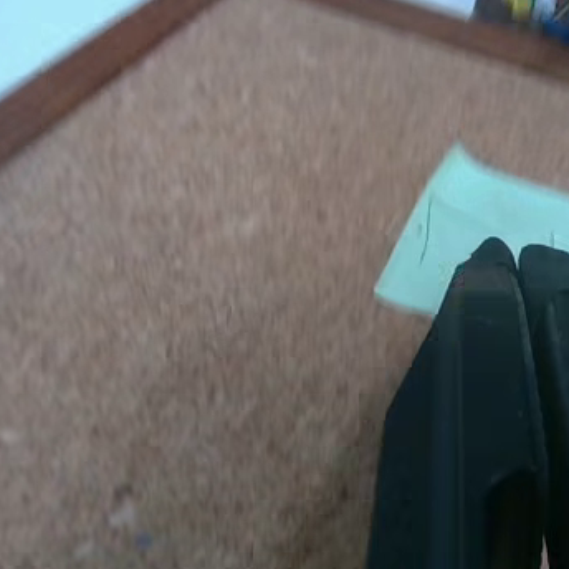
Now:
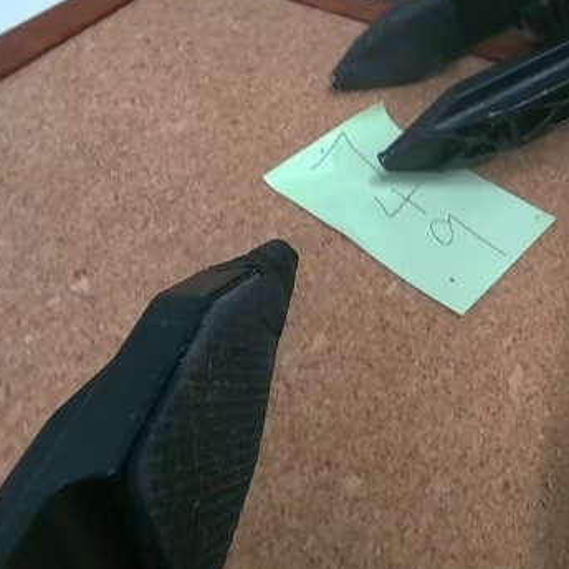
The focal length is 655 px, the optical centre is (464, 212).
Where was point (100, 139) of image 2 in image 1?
[145, 250]
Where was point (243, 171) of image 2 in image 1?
[340, 297]
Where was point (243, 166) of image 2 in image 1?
[339, 289]
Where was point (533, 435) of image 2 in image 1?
out of view
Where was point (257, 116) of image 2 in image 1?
[349, 205]
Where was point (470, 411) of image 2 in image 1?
out of view
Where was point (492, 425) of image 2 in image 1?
out of view
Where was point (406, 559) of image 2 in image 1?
out of view
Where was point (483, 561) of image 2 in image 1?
out of view
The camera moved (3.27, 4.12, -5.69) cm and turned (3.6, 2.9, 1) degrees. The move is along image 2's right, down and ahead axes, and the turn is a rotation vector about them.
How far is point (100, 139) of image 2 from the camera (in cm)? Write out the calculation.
In image 1: (145, 250)
Lens distortion: small
With the camera's turn undone = (145, 250) rotated by (-3.6, -2.9, -1) degrees = (102, 299)
Parallax in y = 299 - 139 = 160 px
Pixels from centre = 299 - 212 = 87 px
Depth = (focal length * move down - pixels from centre * move ahead) / parallax = (655 * 4.12 - 87 * (-5.69)) / 160 = (2698.6 - (-495.03)) / 160 = 3193.63 / 160 = 20.0 cm
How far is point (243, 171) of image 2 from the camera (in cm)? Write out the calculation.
In image 1: (340, 297)
Lens distortion: small
With the camera's turn undone = (340, 297) rotated by (-3.6, -2.9, -1) degrees = (306, 343)
Parallax in y = 343 - 171 = 172 px
Pixels from centre = 343 - 212 = 131 px
Depth = (focal length * move down - pixels from centre * move ahead) / parallax = (655 * 4.12 - 131 * (-5.69)) / 172 = (2698.6 - (-745.39)) / 172 = 3443.99 / 172 = 20.0 cm
